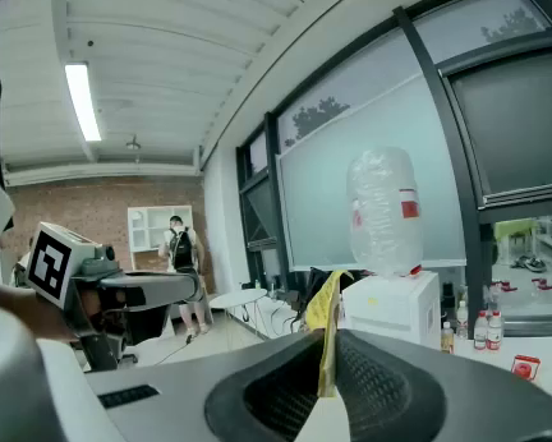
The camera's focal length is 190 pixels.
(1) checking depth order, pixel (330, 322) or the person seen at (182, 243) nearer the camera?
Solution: Pixel (330, 322).
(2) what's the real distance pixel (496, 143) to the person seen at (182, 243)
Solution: 3.26 m.
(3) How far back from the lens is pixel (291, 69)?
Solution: 1.69 m.
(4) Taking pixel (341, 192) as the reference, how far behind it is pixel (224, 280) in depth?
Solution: 1.67 m.
